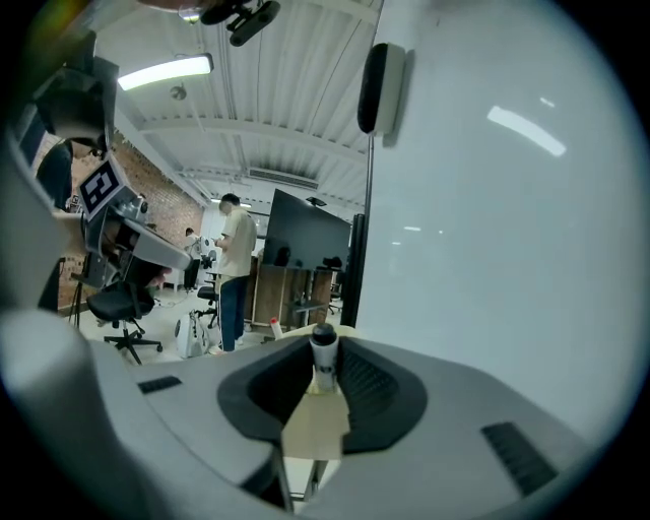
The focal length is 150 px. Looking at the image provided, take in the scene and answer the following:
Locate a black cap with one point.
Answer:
(323, 333)

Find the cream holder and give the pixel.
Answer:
(317, 428)

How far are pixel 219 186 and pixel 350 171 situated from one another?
3402 mm

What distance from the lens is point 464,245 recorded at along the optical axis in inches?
2.28

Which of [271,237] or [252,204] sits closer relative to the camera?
[271,237]

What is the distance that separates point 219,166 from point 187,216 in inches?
72.02

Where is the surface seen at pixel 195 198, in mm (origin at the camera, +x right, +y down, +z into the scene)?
(-3647, -1648, 3392)

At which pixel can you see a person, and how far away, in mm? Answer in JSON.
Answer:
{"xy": [235, 273], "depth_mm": 1304}

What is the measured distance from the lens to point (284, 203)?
137.2 cm

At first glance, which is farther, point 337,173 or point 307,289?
point 337,173

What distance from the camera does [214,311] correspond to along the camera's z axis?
201.0 centimetres

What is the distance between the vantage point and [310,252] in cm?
167.3

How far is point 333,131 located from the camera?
1.843 m

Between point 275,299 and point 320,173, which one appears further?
point 320,173

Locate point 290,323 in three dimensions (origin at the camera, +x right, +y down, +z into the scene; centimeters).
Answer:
(-42.5, 83.5, 180.0)

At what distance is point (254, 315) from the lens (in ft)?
6.204

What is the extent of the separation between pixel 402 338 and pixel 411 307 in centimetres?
2.5

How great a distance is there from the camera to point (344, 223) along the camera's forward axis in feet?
6.856

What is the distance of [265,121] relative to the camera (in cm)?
167.1

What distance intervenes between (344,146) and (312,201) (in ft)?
4.054
